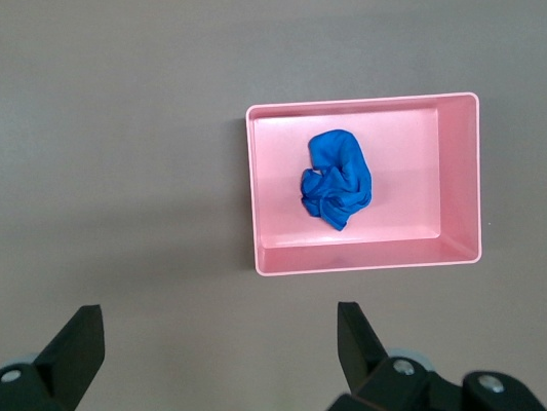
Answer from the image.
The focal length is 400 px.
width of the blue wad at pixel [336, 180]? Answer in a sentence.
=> A gripper closing on the blue wad at pixel [336, 180] needs an opening of about 0.107 m.
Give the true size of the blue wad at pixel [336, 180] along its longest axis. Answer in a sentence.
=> The overall length of the blue wad at pixel [336, 180] works out to 0.158 m.
